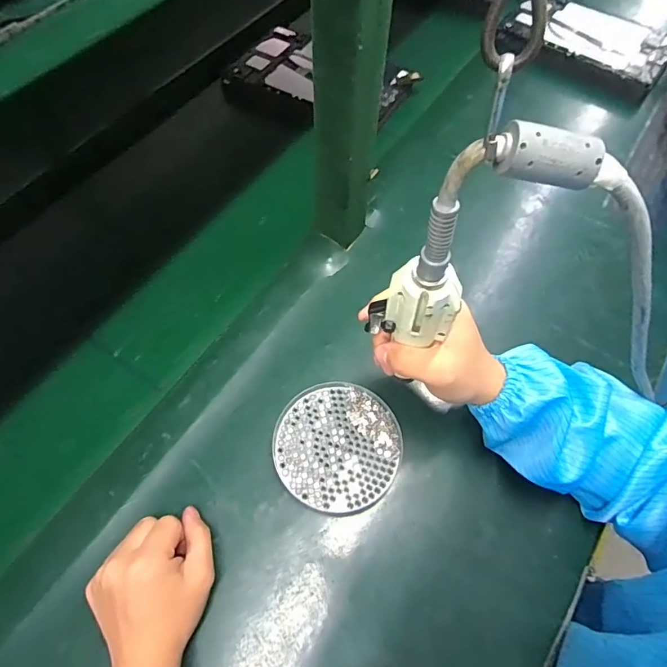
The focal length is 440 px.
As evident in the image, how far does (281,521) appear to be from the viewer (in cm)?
37.3

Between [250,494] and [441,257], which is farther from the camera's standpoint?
[250,494]

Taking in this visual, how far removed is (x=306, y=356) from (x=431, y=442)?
149mm

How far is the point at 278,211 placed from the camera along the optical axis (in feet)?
1.797

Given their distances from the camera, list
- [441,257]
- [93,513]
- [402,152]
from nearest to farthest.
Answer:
[441,257] < [93,513] < [402,152]

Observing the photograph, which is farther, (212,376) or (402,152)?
(402,152)

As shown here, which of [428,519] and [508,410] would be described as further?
[428,519]

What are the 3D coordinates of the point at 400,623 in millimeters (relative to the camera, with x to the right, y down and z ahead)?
(52, 228, 346)

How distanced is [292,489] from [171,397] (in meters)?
0.149

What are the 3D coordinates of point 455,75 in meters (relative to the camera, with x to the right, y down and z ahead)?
(0.183, -0.387, 0.659)

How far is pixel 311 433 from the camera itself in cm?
40.4

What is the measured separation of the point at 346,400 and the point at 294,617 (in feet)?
0.591

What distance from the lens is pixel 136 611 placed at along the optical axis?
298 millimetres

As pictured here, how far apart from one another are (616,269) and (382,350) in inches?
14.08

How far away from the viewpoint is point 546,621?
1.153 feet

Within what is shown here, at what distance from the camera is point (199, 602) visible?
32.4cm

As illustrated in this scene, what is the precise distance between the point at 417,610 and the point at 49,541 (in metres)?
0.310

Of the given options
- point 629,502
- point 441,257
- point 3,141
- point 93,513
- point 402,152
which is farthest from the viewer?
point 3,141

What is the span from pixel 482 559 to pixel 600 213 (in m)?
0.425

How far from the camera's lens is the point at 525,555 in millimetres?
372

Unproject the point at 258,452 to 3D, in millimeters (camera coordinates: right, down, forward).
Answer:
(-70, 110, 408)

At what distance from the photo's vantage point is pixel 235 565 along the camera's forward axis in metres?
0.358

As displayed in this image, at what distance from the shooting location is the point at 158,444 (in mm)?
402
